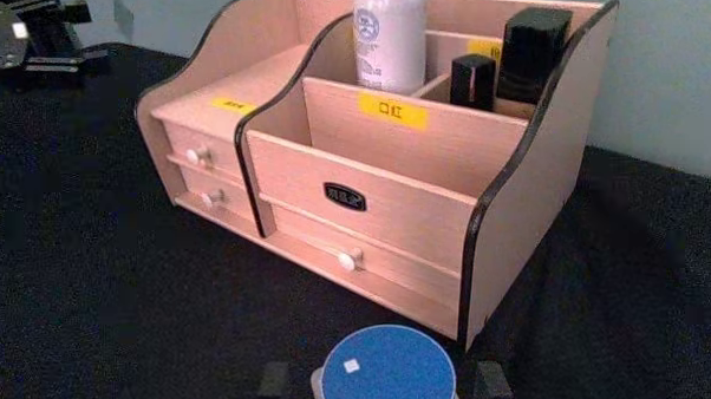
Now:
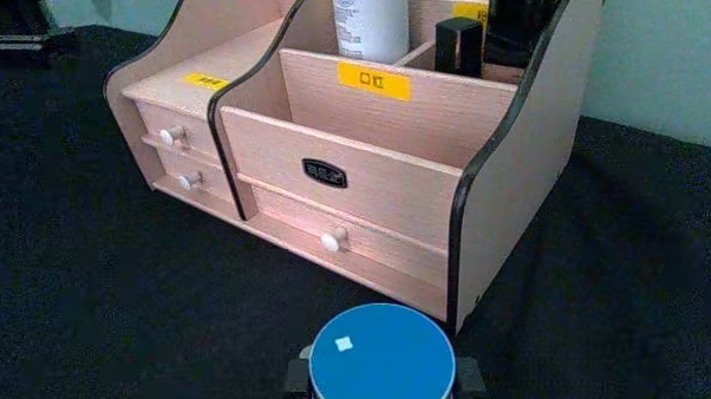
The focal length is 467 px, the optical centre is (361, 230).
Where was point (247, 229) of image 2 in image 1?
[265, 246]
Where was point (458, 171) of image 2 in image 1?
[472, 200]
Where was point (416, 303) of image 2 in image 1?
[427, 322]
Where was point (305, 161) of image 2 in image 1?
[326, 184]
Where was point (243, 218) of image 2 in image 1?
[262, 236]
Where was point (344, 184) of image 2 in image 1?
[363, 208]
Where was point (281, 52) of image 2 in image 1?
[304, 80]
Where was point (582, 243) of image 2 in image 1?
[587, 268]
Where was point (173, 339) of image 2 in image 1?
[195, 349]
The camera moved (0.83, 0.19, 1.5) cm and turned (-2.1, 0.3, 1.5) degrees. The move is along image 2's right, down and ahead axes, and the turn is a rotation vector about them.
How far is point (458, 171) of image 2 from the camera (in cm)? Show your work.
Same point in image 1: (472, 200)
Lens distortion: small
With the camera's turn undone = (472, 200) rotated by (2.1, -0.3, -1.5) degrees = (469, 180)
Shift in x = 469 - 458 = 11 px
Pixels from centre = 469 - 361 = 108 px
Depth = (focal length × move right - pixels from centre × move ahead) / shift = (467 × 0.83 - 108 × 1.5) / 11 = (387.61 - 162) / 11 = 225.61 / 11 = 20.5 cm
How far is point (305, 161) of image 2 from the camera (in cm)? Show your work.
Same point in image 1: (326, 184)
Lens distortion: small
With the camera's turn undone = (326, 184) rotated by (2.1, -0.3, -1.5) degrees = (322, 168)
Shift in x = 322 - 305 = 17 px
Pixels from centre = 322 - 361 = -39 px
Depth = (focal length × move right - pixels from centre × move ahead) / shift = (467 × 0.83 - (-39) × 1.5) / 17 = (387.61 - (-58.5)) / 17 = 446.11 / 17 = 26.2 cm
